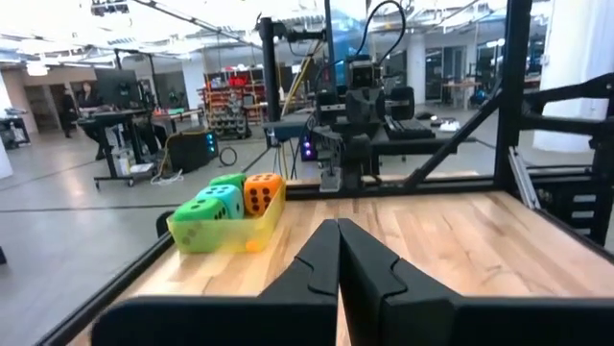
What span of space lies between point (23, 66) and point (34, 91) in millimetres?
422

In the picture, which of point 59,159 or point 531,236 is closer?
point 531,236

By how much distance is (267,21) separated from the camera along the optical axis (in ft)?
3.807

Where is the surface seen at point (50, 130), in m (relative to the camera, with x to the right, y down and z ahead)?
(-4.878, -0.860, 5.786)

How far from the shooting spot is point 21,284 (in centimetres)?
215.2

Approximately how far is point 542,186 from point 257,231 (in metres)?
0.666

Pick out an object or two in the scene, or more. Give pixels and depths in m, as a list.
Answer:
- orange die (263,192): 0.714 m

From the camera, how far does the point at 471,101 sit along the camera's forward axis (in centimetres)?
480.4

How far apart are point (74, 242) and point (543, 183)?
3.361 m

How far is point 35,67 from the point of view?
17.203ft

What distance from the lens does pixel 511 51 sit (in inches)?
25.36

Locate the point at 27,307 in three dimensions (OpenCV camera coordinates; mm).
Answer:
(-1747, 810, 1908)

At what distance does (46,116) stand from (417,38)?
261.87 inches

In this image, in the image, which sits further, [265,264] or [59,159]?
[59,159]

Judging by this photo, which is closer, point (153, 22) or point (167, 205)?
point (167, 205)

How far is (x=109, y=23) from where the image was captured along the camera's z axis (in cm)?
499.2

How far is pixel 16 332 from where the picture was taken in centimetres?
170.4

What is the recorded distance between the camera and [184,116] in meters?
5.081
